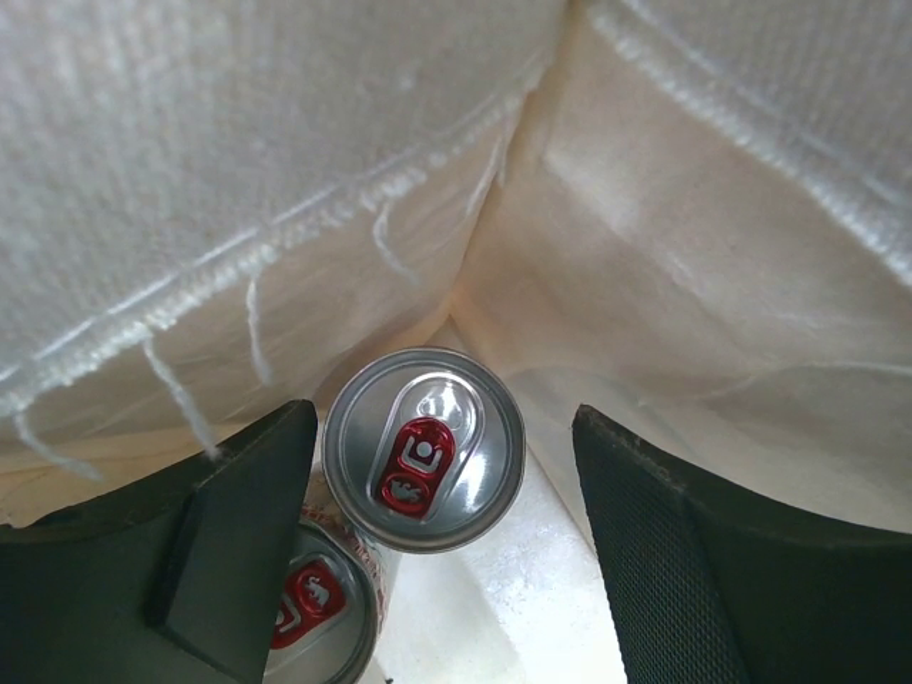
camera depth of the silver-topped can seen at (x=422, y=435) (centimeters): 13.8
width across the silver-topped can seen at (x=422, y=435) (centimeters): 5.0
